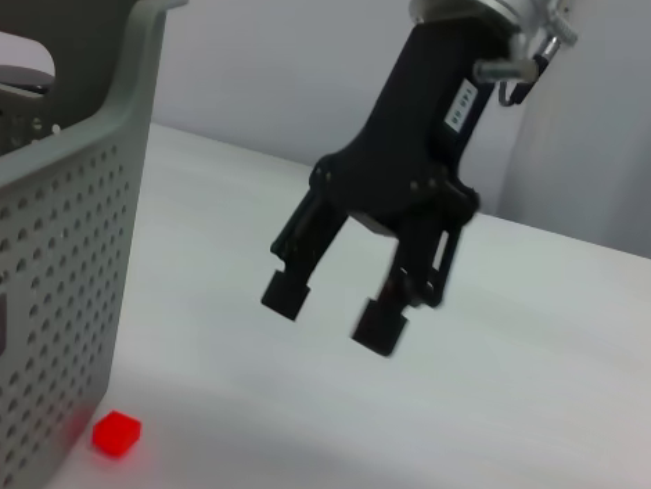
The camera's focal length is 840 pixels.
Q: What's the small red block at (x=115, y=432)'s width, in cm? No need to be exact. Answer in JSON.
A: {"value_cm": 2}
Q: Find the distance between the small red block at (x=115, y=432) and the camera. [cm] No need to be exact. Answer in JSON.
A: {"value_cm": 38}
